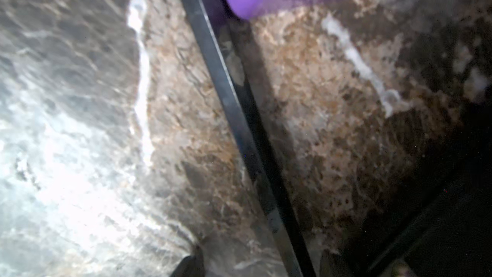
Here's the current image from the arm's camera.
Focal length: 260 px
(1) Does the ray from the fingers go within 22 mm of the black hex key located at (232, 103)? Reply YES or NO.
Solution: NO
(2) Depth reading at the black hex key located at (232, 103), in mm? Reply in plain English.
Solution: That's 81 mm.
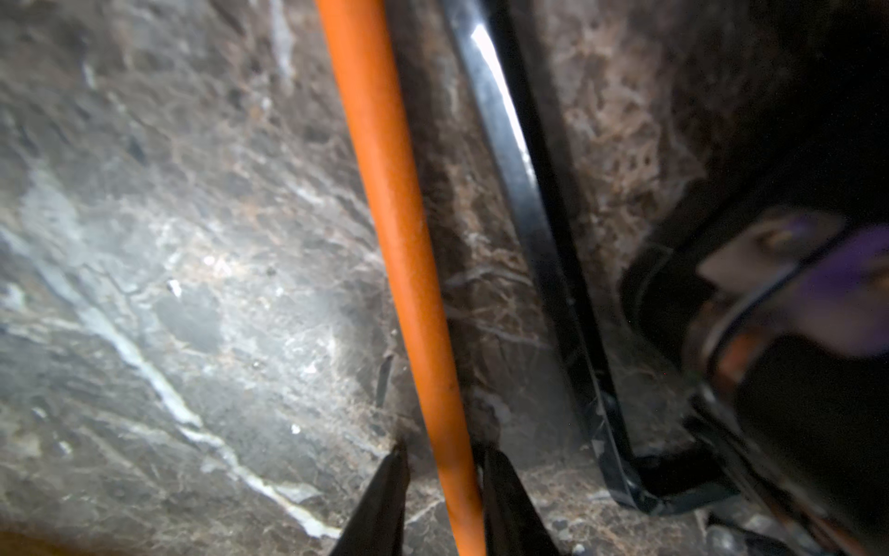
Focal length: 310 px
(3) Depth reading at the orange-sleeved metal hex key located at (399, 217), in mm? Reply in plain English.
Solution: That's 62 mm.
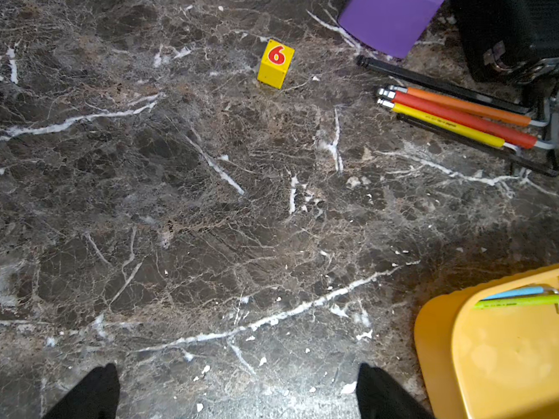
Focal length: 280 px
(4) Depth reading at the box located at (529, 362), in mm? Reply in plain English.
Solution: That's 294 mm.
